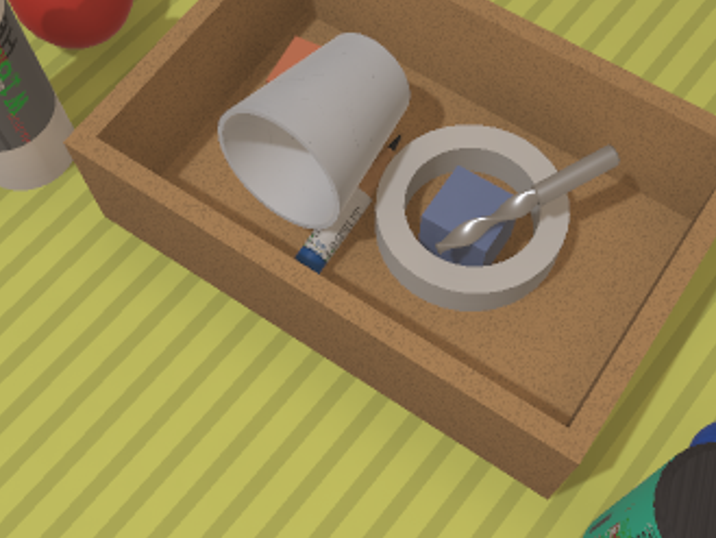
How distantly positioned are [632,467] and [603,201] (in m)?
0.158

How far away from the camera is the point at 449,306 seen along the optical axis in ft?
1.604

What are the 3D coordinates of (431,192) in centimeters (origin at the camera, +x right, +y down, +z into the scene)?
(4.4, -4.4, 52.6)

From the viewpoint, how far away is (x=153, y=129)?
0.503 meters

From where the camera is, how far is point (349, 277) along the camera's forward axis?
50.2cm

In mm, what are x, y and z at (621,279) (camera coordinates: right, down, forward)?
(149, 6, 499)

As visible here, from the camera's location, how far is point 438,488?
0.450 metres

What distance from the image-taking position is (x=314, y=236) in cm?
49.2

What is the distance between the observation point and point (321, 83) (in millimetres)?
455

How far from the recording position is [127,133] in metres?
0.483

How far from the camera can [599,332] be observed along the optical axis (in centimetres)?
48.5

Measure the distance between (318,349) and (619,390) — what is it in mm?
163
